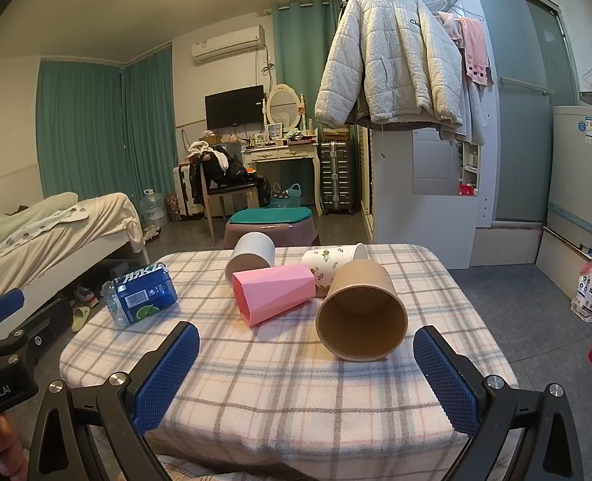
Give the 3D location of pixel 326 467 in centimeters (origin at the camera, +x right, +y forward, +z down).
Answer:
(2.3, 15.1, 18.8)

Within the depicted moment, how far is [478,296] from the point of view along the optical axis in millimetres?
1050

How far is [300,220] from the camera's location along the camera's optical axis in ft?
2.860

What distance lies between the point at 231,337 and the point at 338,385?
142mm

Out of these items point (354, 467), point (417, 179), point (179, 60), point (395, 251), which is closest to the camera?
point (354, 467)

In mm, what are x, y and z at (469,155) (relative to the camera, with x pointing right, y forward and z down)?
(2055, 2451, -1039)

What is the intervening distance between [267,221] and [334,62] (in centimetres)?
70.0

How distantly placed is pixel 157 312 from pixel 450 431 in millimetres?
395

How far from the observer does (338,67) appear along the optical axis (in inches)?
33.92

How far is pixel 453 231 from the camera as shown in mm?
1220

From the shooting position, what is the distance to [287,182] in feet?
8.701

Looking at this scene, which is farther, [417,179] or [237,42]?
[237,42]

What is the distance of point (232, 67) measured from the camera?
247.8 cm

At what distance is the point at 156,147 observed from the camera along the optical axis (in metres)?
3.065

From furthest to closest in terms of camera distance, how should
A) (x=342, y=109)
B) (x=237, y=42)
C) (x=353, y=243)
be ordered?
(x=237, y=42)
(x=353, y=243)
(x=342, y=109)

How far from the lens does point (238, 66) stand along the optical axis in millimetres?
2464

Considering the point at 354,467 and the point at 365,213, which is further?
the point at 365,213

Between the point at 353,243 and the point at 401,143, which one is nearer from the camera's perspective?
the point at 401,143

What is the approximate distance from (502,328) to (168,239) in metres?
2.635

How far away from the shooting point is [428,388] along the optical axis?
0.607 ft

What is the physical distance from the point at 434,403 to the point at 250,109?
2.988 metres

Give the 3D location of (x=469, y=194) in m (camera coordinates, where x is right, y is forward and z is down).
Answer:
(0.941, 1.160, -0.260)

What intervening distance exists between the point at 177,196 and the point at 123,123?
5.708 feet
